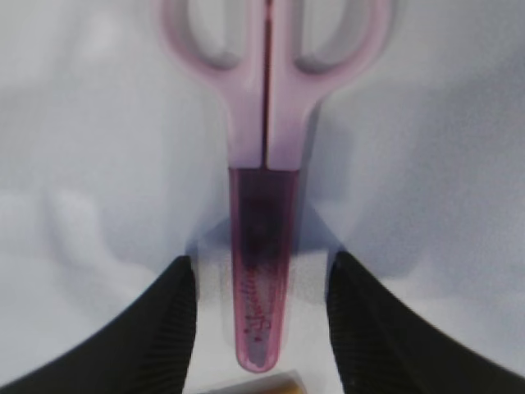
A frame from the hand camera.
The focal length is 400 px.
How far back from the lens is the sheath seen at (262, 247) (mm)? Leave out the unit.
112

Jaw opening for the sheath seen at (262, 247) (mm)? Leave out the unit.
16

